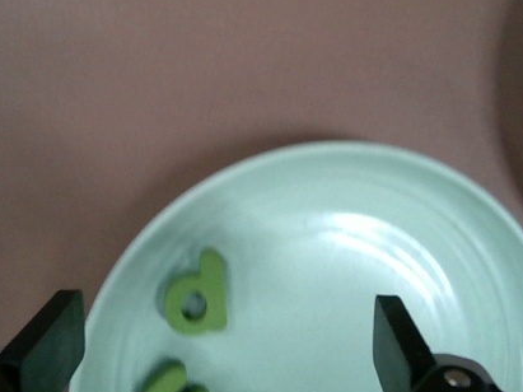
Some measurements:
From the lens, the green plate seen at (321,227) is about 208 mm away.
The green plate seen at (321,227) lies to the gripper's right.
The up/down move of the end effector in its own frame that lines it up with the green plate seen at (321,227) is 18 mm up.
